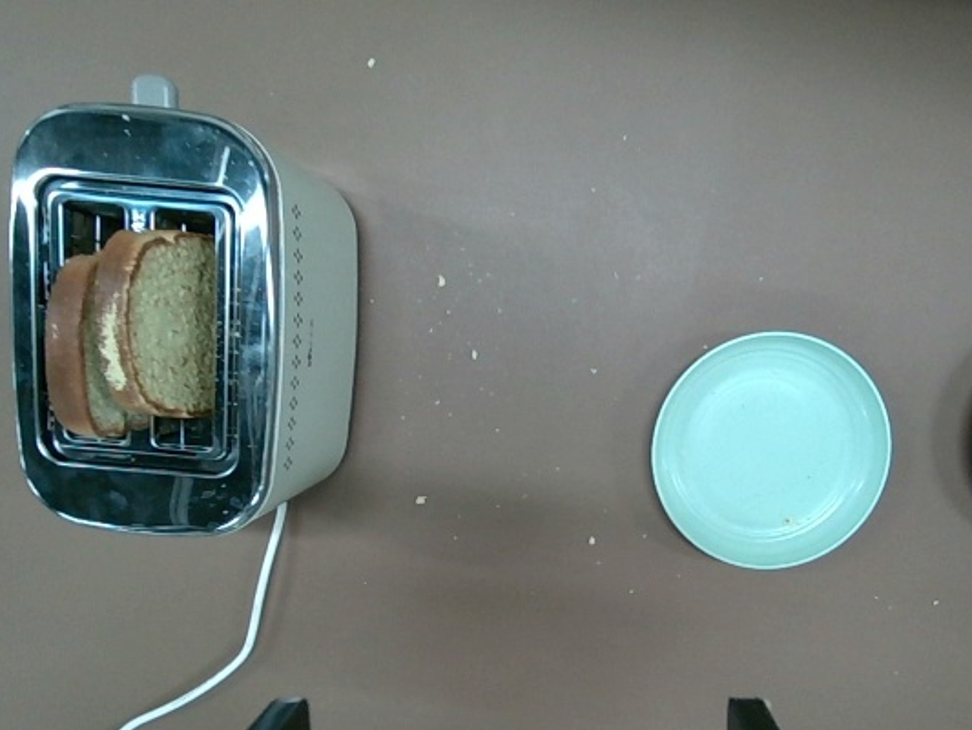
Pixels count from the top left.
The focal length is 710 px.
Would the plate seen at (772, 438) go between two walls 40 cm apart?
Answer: yes
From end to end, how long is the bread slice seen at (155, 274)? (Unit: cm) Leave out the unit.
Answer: 10
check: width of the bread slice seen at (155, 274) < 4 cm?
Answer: no
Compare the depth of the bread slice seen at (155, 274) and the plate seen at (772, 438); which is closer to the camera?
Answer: bread slice
